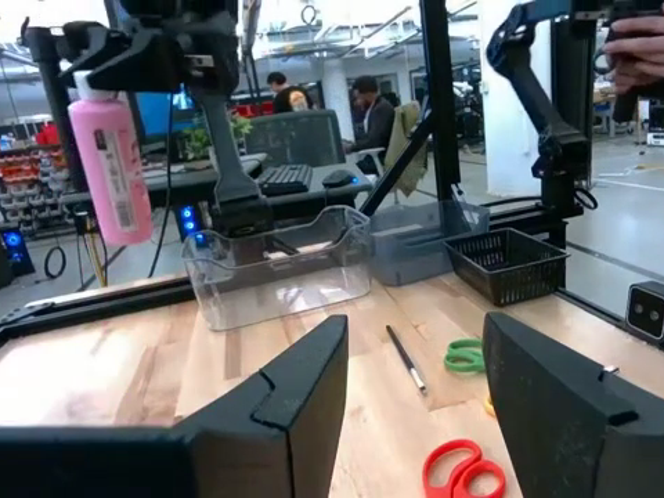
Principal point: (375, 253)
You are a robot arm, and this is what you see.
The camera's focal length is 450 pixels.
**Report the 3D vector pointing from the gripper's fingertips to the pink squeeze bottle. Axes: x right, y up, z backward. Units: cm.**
-25.3, 13.3, -28.6

